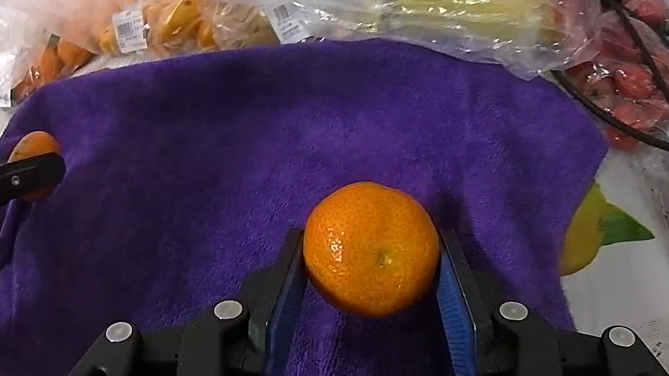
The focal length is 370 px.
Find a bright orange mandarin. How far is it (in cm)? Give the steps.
Pixel: (371, 248)
Edges: (303, 230), (436, 270)
Size in the image = sqrt((436 - 303)^2 + (270 - 230)^2) = 139 px
Real size ≈ 4.0 cm
Depth = focal length * real size / size in the image = 370 * 4.0 / 139 = 10.6 cm
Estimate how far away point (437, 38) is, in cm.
16.8
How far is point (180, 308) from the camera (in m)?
0.133
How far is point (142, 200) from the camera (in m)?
0.173
